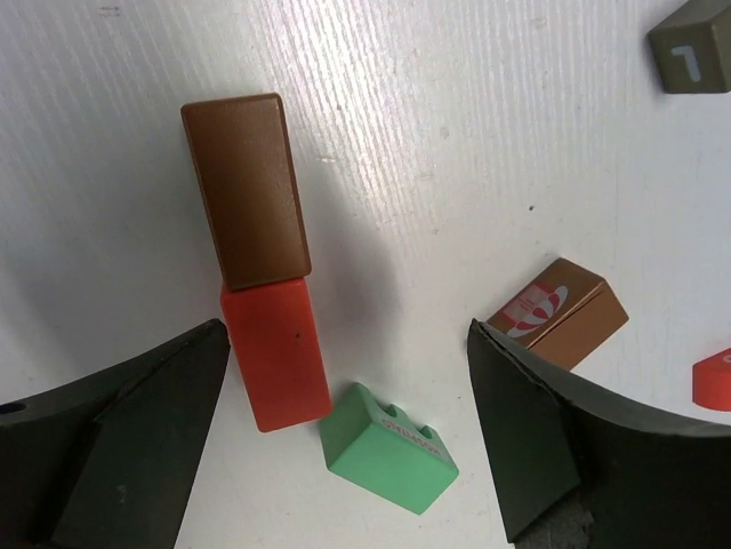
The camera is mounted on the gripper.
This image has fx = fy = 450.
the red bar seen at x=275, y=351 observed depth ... 16.2 cm.
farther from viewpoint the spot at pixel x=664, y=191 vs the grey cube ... The spot at pixel x=664, y=191.
